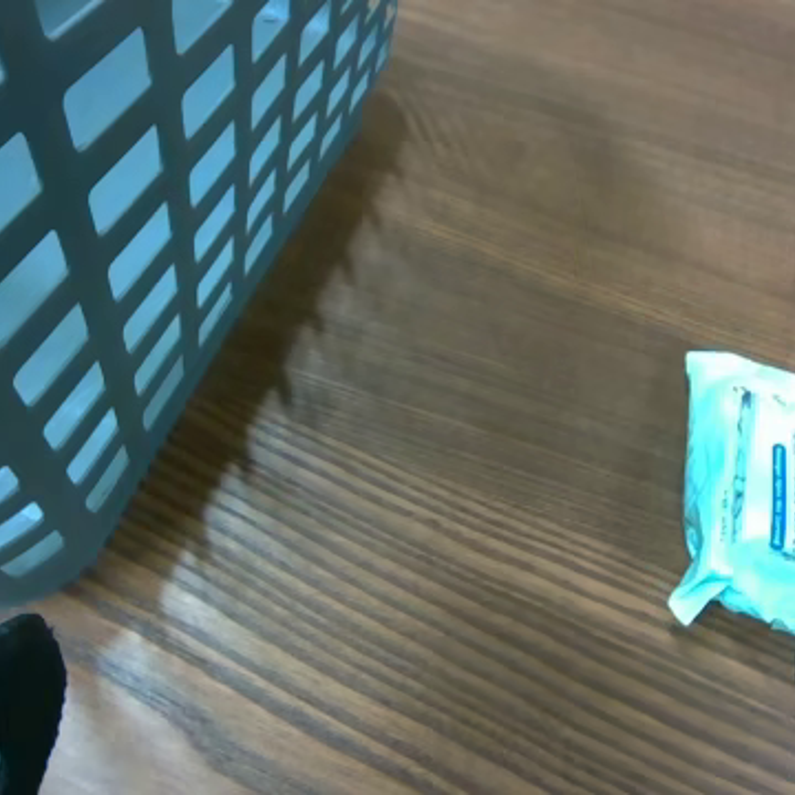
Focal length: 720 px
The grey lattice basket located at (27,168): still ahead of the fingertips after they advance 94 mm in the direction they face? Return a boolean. false
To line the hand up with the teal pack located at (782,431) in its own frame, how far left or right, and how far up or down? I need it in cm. 13.6 cm right; 6.2 cm down
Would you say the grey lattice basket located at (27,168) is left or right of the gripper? left
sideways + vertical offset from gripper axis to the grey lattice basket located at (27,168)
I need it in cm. 7.1 cm left; 5.3 cm up
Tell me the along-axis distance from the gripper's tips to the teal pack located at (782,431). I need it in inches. ~6.8 in
